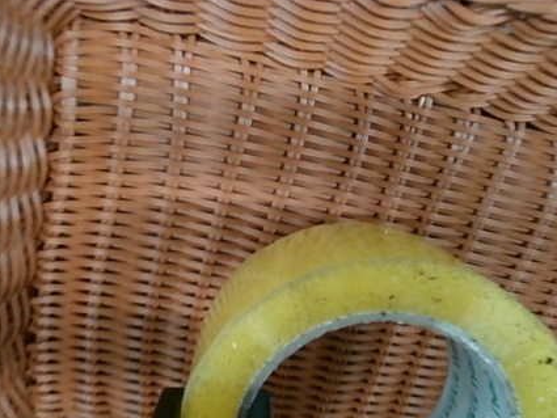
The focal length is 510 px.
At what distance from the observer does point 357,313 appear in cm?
13.3

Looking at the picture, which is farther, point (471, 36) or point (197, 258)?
point (197, 258)

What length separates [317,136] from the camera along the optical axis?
0.676ft

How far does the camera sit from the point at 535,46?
0.554 feet

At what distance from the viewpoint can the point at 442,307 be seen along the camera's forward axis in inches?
5.21

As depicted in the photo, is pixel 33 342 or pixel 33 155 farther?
pixel 33 342

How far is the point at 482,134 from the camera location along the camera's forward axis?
21.4 cm

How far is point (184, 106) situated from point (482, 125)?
0.396ft

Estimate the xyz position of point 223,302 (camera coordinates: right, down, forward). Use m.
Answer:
(-0.017, 0.029, 0.158)

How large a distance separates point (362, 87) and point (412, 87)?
19 mm

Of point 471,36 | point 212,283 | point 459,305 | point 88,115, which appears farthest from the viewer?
point 212,283

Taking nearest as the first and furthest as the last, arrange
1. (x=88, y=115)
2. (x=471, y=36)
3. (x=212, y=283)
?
1. (x=471, y=36)
2. (x=88, y=115)
3. (x=212, y=283)

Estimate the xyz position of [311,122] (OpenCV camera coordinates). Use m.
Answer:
(0.013, -0.034, 0.204)

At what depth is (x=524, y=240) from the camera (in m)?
0.227

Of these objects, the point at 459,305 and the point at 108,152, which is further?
the point at 108,152

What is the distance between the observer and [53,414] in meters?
0.217

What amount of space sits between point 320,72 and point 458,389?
0.417 ft

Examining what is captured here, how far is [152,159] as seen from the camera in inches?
7.85

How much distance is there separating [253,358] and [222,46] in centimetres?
11.8

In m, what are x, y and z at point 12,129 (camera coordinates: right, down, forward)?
(-0.094, -0.028, 0.176)

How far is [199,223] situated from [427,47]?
10.6cm

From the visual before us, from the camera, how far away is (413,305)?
0.435ft

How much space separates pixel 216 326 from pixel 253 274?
0.022 metres
